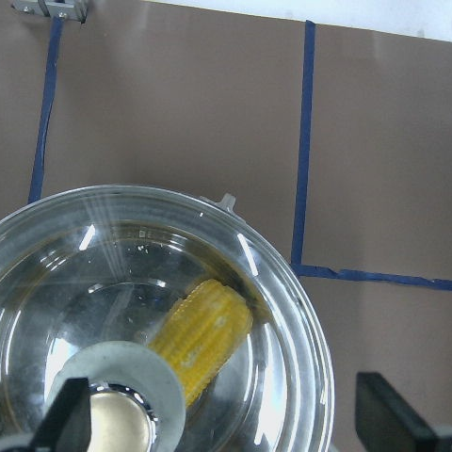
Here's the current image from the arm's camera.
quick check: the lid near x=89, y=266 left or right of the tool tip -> Left
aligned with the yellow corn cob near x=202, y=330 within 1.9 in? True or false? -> True
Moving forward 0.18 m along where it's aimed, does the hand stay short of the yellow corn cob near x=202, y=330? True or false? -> False
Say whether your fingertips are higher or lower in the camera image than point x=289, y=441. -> Higher
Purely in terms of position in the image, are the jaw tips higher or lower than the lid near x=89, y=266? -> Lower
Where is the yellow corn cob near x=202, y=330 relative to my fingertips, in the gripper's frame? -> 0.2 cm to the left, 2.8 cm down, 13.5 cm forward
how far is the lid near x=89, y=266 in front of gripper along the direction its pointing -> 18.6 cm
